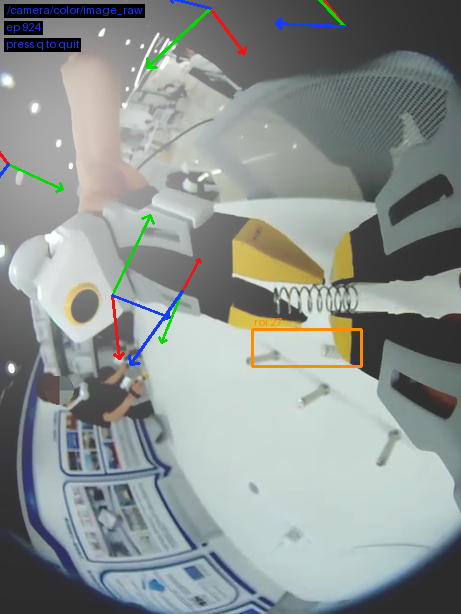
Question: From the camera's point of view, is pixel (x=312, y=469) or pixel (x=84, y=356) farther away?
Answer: Pixel (x=84, y=356)

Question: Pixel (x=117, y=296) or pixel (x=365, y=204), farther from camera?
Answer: Pixel (x=365, y=204)

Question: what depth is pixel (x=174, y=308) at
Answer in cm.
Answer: 14.8cm

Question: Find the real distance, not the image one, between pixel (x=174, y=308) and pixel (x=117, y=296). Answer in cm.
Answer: 4.4cm

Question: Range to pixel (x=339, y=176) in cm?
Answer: 22.7cm

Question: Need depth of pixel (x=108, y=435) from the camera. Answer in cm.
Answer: 165.3cm

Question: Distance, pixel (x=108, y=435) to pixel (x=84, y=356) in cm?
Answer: 103.4cm

